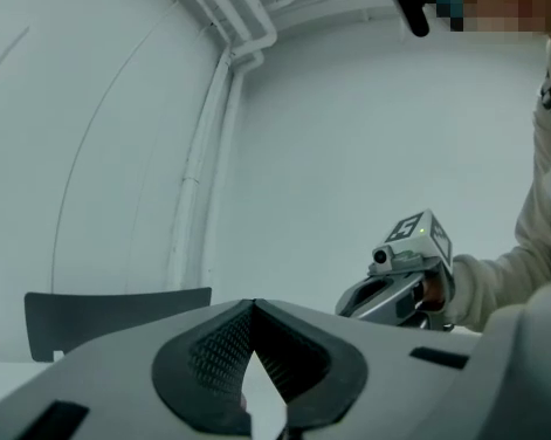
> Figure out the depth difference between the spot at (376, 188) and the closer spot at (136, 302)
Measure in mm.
456mm
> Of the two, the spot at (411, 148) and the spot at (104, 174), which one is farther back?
the spot at (411, 148)
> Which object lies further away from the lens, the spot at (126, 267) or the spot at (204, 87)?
the spot at (204, 87)
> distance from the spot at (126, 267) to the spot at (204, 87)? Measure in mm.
1269mm
